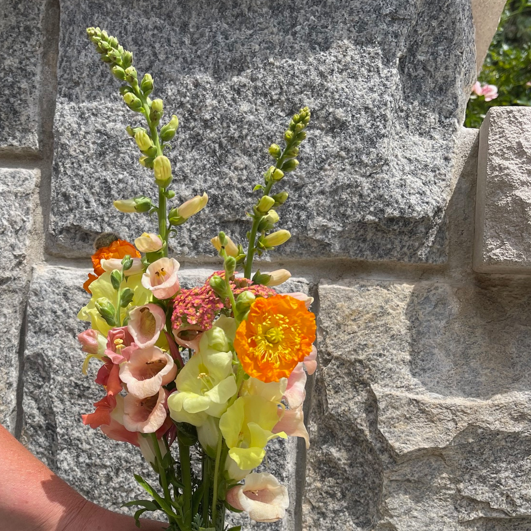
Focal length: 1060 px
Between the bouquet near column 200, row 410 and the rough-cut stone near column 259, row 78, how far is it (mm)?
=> Somewhere around 296 mm.
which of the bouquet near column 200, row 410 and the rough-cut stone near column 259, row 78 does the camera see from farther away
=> The farther one is the rough-cut stone.
